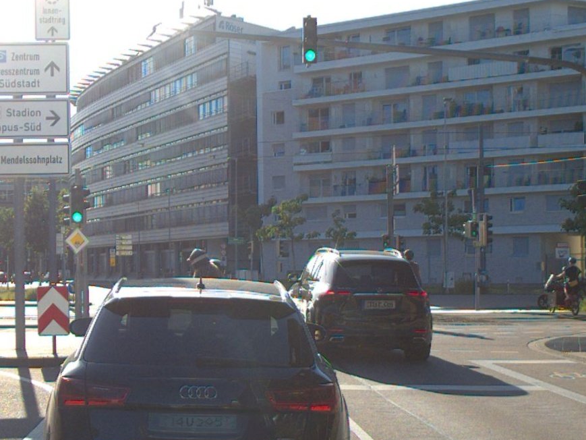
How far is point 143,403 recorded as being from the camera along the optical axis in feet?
19.1

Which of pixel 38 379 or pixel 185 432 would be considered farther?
pixel 38 379

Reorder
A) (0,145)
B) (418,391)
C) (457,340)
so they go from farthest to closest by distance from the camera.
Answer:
(457,340), (0,145), (418,391)

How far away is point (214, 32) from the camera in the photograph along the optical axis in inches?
812

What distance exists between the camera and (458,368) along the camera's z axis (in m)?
16.8

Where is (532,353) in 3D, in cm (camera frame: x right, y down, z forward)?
(413, 221, 1903)

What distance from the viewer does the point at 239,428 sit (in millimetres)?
5868

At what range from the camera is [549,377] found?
15.5 meters

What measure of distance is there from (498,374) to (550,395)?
235 centimetres

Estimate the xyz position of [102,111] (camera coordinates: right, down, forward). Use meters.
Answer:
(-3.25, -1.76, 18.48)

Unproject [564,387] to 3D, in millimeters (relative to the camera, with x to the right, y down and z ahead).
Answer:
(3548, 2085, 14417)

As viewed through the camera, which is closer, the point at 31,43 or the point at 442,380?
the point at 442,380

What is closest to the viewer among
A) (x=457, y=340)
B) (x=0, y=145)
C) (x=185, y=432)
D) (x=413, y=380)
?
(x=185, y=432)

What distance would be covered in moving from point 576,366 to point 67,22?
990 cm

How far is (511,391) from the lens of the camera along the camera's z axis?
550 inches

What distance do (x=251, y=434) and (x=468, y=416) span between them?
5.99 meters

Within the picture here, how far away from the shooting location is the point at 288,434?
5889 millimetres

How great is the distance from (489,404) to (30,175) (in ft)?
30.4

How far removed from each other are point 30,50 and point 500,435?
37.3ft

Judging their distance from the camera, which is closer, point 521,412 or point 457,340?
point 521,412

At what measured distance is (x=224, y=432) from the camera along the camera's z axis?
587cm

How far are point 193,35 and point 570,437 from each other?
12498 millimetres

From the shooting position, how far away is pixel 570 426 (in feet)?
35.6
